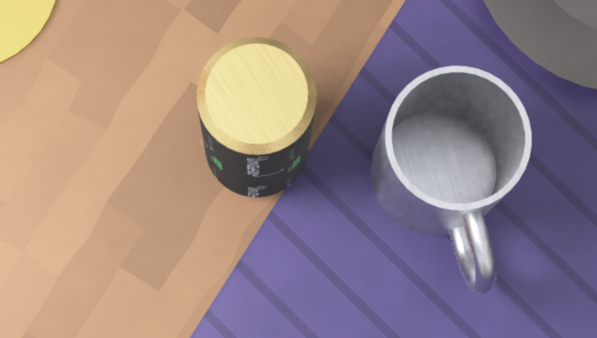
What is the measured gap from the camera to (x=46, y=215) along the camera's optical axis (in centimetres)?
82.6

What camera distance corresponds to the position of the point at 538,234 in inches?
32.75

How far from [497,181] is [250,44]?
0.180 metres

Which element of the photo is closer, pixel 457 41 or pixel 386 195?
pixel 386 195

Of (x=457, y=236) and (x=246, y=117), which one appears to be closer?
(x=246, y=117)

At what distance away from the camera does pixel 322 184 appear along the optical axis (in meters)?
0.833

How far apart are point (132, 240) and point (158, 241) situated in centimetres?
1.3

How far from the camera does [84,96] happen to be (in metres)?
0.837

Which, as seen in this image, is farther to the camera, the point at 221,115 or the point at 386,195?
the point at 386,195

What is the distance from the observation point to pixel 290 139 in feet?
2.304

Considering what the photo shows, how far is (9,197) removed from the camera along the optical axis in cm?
82.7

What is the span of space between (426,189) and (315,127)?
0.067m

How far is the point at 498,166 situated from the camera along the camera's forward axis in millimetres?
826

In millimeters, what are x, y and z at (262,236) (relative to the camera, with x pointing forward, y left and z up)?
(828, 19, -35)

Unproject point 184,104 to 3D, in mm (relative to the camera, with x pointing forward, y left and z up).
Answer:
(838, 60, 34)

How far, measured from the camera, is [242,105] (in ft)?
2.302

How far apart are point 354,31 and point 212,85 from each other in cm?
16.3
